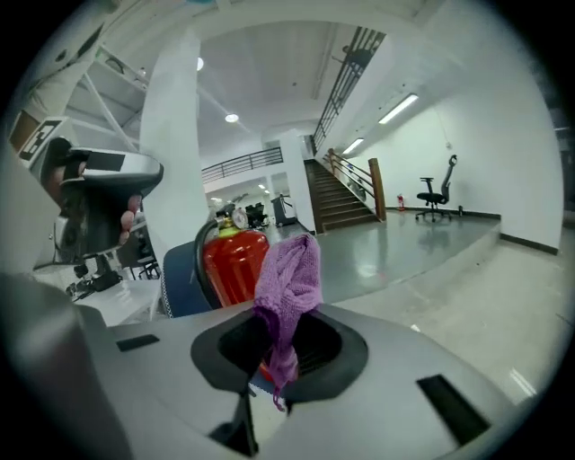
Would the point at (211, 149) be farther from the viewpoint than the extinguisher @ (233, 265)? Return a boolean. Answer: True
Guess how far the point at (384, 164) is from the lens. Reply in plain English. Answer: From the lens, the point at (384, 164) is about 9.9 ft away.
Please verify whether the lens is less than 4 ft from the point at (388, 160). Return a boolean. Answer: False
